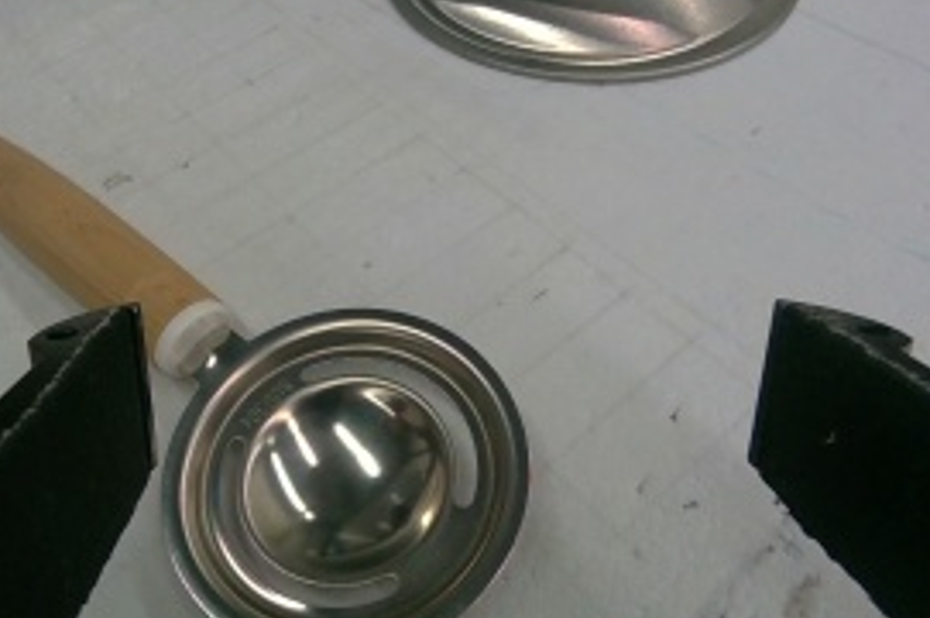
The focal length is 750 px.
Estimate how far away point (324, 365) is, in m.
0.162
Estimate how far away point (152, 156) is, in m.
0.226
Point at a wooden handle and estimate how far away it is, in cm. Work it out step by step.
Pixel: (94, 252)
Edges: (49, 276), (104, 206)
Size in pixels = √((104 - 49)² + (276 - 206)²) = 89 px
True size ≈ 2.2 cm
Distance = focal length · true size / size in pixels = 750 · 2.2 / 89 = 18.5 cm
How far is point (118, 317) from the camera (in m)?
0.091
